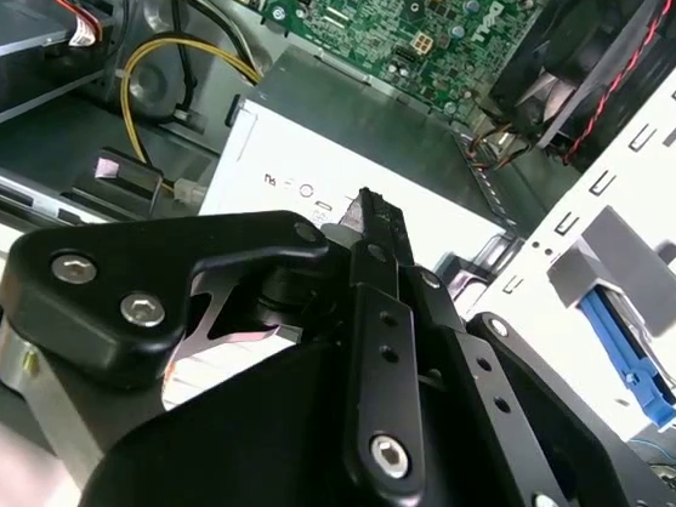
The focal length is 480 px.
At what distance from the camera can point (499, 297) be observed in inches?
9.07

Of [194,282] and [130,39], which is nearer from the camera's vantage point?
[194,282]

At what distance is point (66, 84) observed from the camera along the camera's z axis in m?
0.29

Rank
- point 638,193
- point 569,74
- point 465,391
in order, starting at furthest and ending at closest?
point 638,193
point 569,74
point 465,391

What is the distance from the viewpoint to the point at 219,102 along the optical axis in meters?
0.35

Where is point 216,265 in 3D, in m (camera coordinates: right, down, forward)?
(-0.023, 0.002, 0.091)

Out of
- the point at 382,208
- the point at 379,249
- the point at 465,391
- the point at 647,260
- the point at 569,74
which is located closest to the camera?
the point at 465,391

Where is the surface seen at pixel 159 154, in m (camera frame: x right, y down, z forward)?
(-0.124, -0.069, 0.334)

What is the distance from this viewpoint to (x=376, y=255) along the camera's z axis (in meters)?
0.12

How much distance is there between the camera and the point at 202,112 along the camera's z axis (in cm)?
35.4

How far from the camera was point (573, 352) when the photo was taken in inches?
18.57

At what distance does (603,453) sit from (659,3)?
6.67 inches

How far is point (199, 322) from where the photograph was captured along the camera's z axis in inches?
3.87

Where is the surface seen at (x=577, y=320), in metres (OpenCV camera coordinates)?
(0.226, 0.064, 0.451)

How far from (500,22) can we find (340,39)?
0.338ft

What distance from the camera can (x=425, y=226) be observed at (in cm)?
22.6

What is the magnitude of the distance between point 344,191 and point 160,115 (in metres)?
0.20

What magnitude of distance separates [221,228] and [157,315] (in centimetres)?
3.1

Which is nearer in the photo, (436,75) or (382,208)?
(382,208)

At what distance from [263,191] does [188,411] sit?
0.535ft

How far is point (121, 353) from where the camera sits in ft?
0.22

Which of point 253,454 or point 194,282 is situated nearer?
point 253,454

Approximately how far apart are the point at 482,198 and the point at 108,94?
0.866 ft
